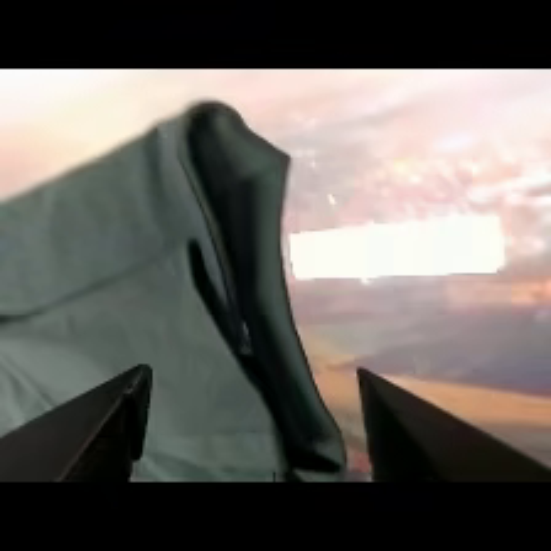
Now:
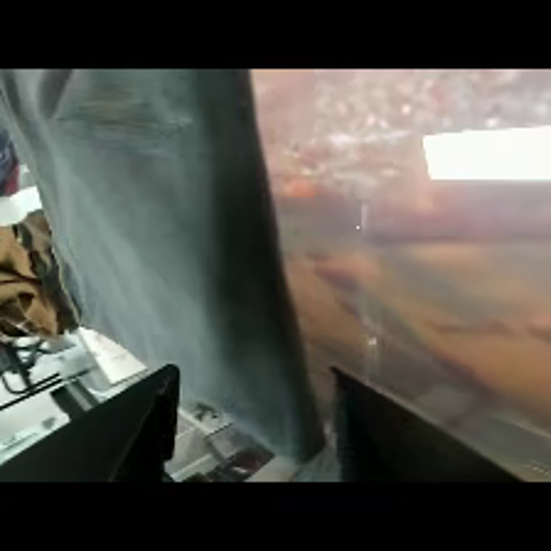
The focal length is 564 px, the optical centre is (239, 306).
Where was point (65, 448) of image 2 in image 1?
on the gripper
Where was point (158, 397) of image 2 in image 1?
on the gripper
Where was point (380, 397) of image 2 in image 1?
on the gripper
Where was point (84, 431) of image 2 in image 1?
on the gripper
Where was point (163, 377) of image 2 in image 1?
on the gripper
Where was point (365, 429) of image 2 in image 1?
on the gripper
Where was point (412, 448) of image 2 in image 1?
on the gripper
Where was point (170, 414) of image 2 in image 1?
on the gripper
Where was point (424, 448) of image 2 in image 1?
on the gripper
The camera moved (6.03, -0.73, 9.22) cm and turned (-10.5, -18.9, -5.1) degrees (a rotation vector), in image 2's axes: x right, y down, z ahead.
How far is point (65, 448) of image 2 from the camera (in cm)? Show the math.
Match in image 1: it moves with the camera, so can't triangulate
Depth by eye ≈ 10.9 cm
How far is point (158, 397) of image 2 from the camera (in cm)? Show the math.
Match in image 1: it moves with the camera, so can't triangulate
Depth by eye ≈ 13.9 cm
